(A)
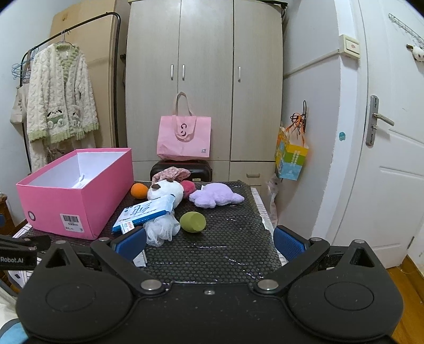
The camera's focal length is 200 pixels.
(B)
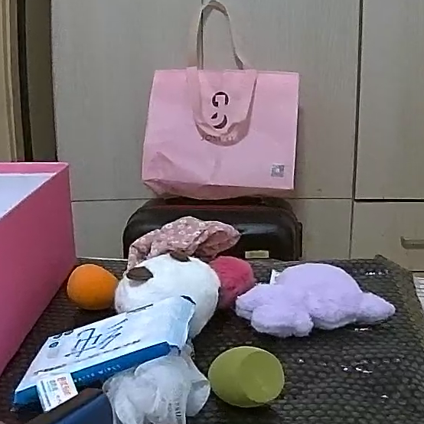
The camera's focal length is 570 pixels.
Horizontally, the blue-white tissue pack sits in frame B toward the left.
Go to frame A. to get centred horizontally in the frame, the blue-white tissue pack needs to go right.
